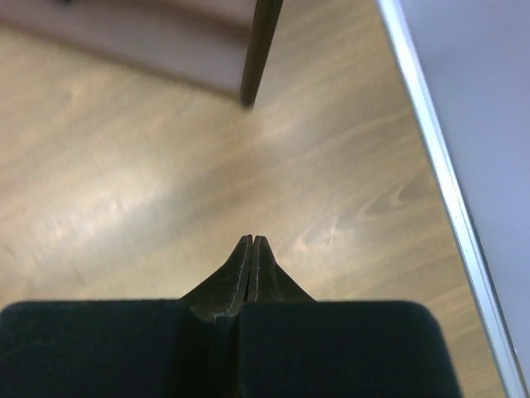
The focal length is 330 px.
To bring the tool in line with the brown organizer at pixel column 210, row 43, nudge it left.
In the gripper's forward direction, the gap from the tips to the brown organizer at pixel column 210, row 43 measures 0.125 metres.
